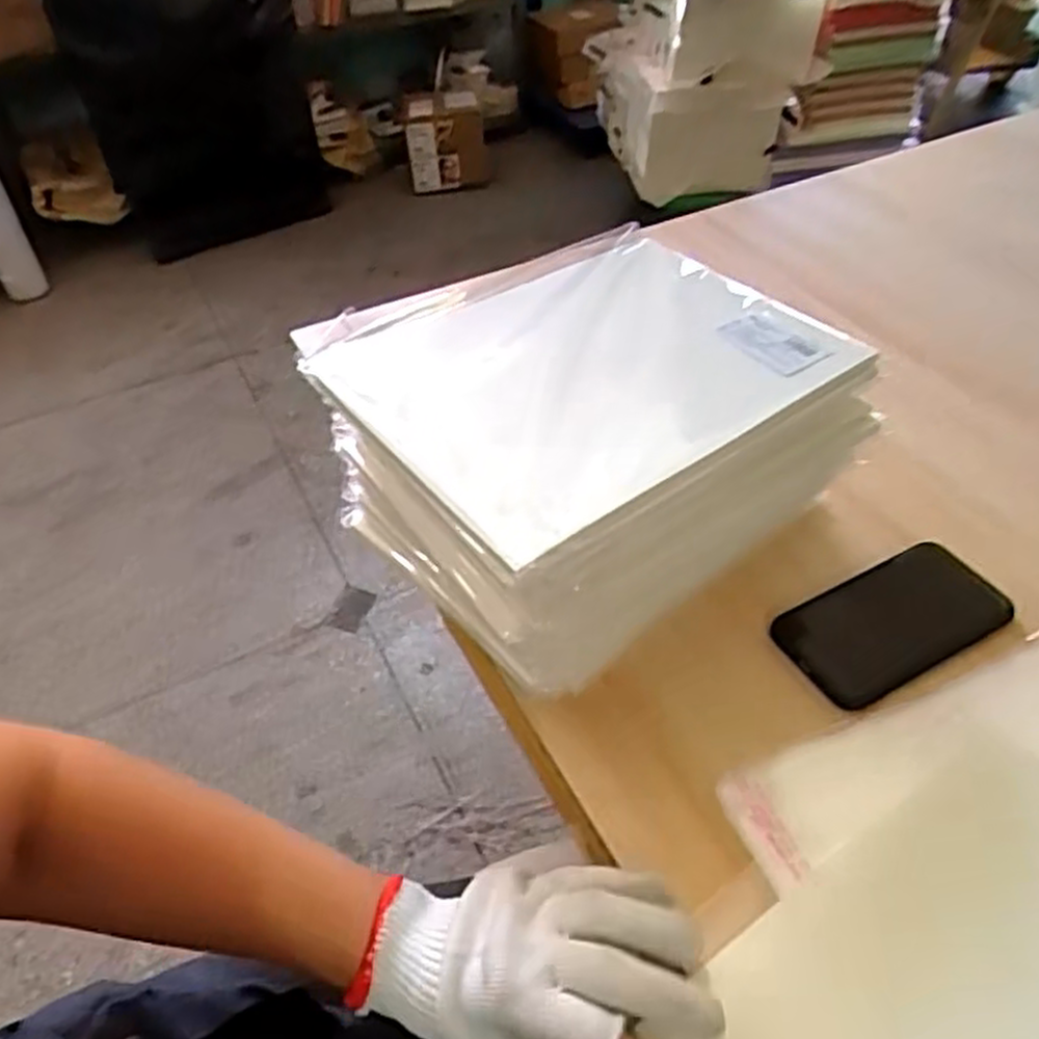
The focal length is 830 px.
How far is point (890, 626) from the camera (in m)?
0.536
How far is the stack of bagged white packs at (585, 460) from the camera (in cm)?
52.2
